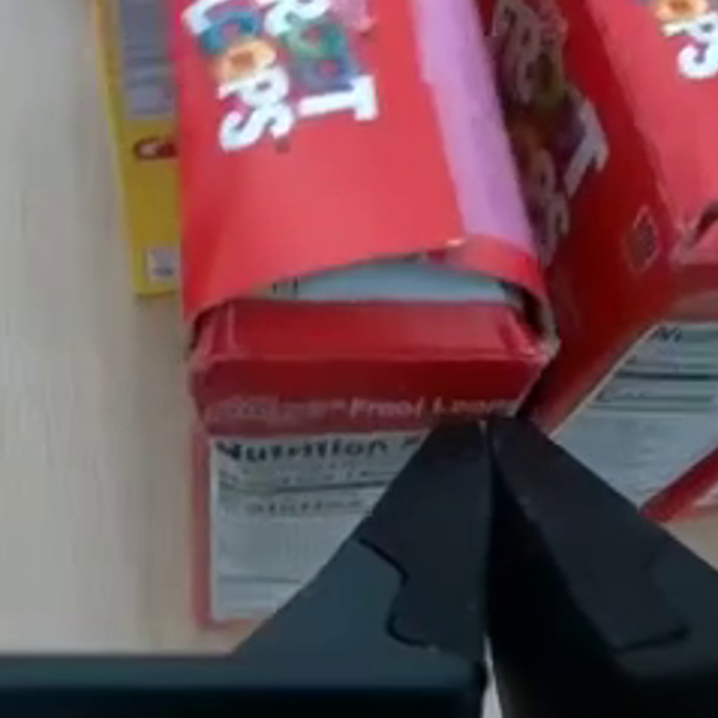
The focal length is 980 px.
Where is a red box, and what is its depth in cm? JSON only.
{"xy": [362, 289], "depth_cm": 10.4}
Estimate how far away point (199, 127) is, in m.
0.111
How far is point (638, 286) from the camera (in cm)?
11.9
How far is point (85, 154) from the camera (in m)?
0.248
